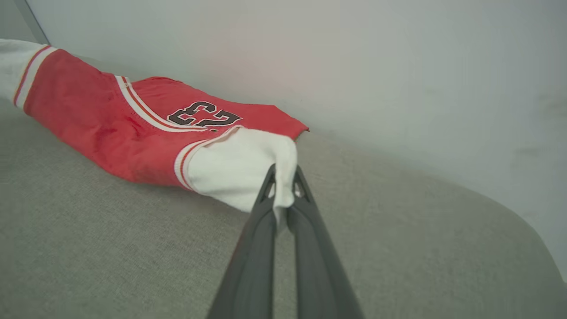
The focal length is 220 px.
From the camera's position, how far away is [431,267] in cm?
22.2

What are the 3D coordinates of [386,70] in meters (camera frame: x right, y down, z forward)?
(0.190, -0.157, 0.390)

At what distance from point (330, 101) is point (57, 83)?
43.8 centimetres

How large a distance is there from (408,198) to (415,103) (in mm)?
211

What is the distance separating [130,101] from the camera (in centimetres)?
28.8

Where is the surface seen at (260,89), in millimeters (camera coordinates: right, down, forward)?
(-51, -158, 515)

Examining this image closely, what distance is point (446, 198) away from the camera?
1.004 ft

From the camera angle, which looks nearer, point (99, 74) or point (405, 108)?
point (99, 74)

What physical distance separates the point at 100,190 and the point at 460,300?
1.285 ft

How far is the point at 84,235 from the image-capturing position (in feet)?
0.641

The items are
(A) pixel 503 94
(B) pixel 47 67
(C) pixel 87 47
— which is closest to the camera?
(B) pixel 47 67

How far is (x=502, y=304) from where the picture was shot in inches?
8.11

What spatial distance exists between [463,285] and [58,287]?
37.8 centimetres

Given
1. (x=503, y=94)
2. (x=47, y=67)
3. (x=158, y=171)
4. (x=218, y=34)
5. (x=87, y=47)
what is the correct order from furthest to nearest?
(x=87, y=47) > (x=218, y=34) > (x=503, y=94) > (x=47, y=67) > (x=158, y=171)

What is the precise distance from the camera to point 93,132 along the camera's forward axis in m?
0.255

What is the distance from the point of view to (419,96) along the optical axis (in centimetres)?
39.4

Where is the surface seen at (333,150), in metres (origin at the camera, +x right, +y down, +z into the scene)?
(0.082, -0.009, 0.344)

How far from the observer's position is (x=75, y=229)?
0.650 feet

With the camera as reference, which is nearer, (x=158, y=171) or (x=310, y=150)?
(x=158, y=171)

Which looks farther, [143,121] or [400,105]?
[400,105]

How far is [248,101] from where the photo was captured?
0.548 m

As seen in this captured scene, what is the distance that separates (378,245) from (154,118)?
0.320 metres

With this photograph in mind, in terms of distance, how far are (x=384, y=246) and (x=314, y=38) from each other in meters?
0.367
